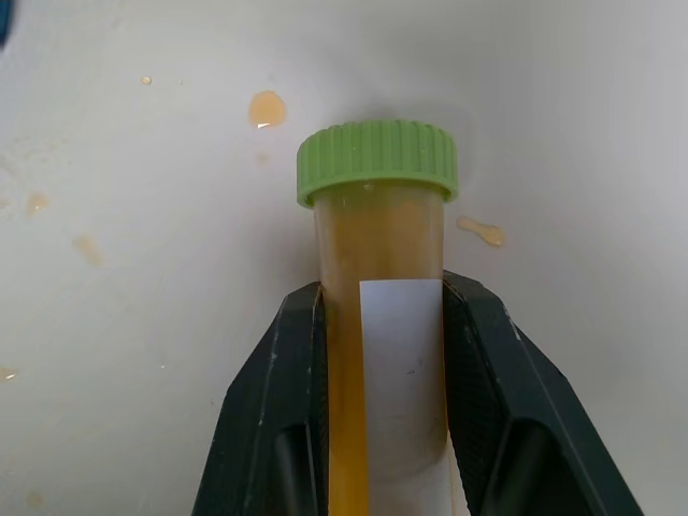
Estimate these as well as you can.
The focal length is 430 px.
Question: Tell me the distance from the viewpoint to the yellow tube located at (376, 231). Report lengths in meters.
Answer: 0.08 m.

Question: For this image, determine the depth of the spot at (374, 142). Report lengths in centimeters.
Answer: Its depth is about 8 cm.

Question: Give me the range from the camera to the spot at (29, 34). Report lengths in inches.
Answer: Around 5 in.

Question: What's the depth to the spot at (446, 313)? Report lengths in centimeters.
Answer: The depth is 8 cm.

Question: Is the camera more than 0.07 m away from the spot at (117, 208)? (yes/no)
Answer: yes

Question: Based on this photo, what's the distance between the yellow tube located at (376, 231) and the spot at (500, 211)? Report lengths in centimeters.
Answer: Straight line: 4 cm.

